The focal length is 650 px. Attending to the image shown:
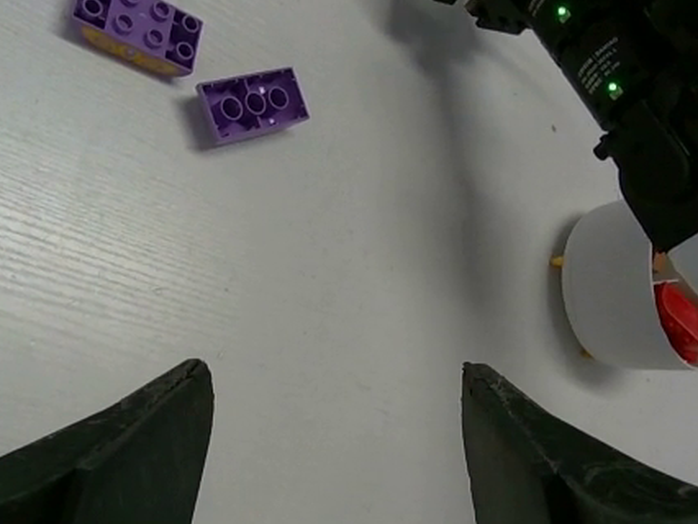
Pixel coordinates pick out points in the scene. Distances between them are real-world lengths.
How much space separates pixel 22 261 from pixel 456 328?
29.2cm

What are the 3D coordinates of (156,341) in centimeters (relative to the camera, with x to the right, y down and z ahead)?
(-10.1, 4.2, 33.7)

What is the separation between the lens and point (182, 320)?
347 millimetres

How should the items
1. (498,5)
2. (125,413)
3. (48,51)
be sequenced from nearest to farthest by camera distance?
(125,413) < (48,51) < (498,5)

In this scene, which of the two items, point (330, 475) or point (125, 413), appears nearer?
point (125, 413)

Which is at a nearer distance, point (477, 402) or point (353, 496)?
point (477, 402)

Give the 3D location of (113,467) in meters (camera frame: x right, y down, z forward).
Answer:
(-0.033, 0.029, 0.090)

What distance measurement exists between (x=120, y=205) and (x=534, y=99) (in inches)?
14.89

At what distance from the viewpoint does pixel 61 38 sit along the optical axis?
0.329 meters

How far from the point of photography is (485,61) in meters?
0.530

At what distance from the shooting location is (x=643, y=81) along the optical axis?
0.352 meters

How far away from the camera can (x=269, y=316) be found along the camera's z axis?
380 mm

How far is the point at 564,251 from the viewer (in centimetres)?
56.4

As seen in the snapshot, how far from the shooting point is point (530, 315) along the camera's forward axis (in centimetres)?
52.5

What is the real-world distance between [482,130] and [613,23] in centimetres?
16.3

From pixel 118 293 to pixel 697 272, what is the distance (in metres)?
0.306

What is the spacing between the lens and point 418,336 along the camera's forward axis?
449mm

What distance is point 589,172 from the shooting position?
0.603 m

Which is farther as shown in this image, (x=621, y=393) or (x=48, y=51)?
(x=621, y=393)

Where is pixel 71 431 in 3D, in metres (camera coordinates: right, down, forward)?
(-0.043, 0.026, 0.098)

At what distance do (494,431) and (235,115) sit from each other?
292 millimetres

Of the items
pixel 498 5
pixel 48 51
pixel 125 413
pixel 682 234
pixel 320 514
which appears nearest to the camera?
pixel 125 413

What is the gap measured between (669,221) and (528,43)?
0.907ft
